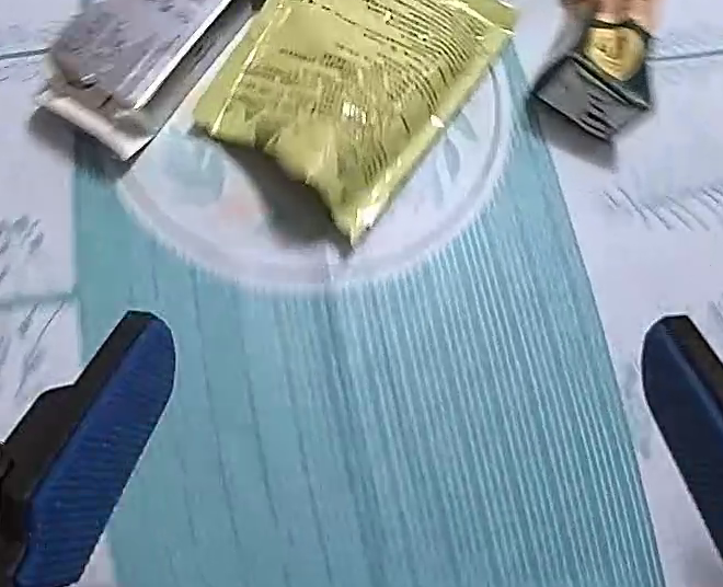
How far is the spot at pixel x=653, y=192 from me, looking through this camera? 35.2 centimetres.
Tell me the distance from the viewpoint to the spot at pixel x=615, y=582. Somewhere near 29.4 centimetres.
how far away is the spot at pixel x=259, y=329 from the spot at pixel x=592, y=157 About 20.0 centimetres, straight-line.
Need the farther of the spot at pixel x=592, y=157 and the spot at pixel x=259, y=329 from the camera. It's the spot at pixel x=592, y=157.
